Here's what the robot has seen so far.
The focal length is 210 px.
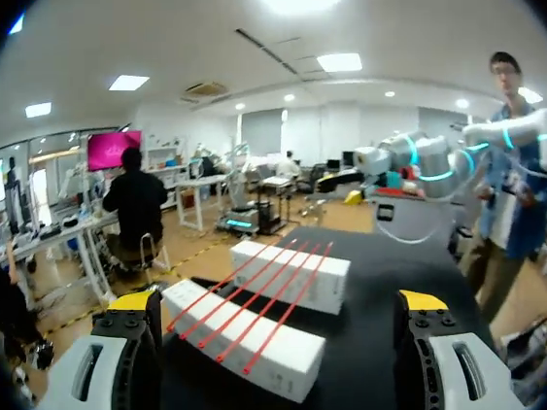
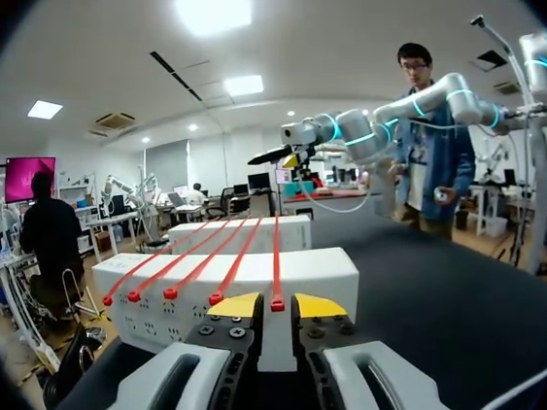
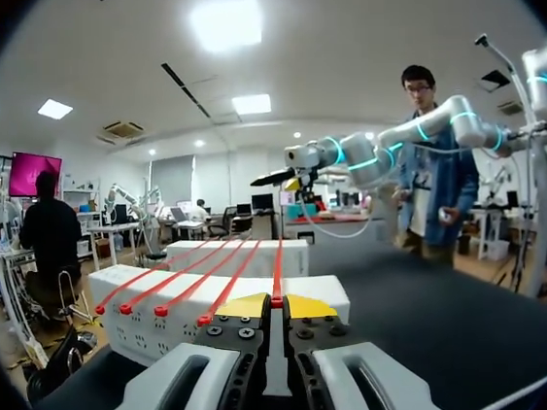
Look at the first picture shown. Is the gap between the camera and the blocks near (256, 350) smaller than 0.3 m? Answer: yep
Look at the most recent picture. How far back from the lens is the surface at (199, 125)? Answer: around 3.78 m
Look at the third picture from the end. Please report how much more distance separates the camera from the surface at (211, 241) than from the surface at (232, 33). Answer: around 0.94 m
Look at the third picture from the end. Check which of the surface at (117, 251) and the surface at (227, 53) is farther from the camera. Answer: the surface at (227, 53)
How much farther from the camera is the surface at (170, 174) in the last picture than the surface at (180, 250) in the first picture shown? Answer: 3.16 m
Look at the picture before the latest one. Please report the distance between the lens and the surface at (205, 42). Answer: around 1.69 m
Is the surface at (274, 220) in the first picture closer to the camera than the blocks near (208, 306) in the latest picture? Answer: nope
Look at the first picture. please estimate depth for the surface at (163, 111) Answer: around 4.10 m
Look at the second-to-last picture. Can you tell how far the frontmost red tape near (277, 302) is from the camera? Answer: around 0.10 m
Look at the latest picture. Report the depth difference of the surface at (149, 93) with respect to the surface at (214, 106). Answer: around -0.83 m
